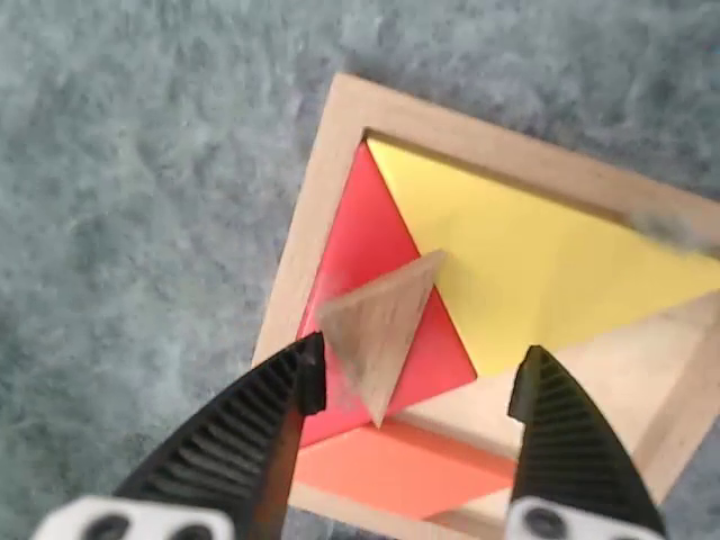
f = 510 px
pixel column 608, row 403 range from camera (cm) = 14.8
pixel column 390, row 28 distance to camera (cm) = 12.4
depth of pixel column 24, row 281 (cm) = 15.9
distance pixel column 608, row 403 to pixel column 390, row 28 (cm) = 11.9
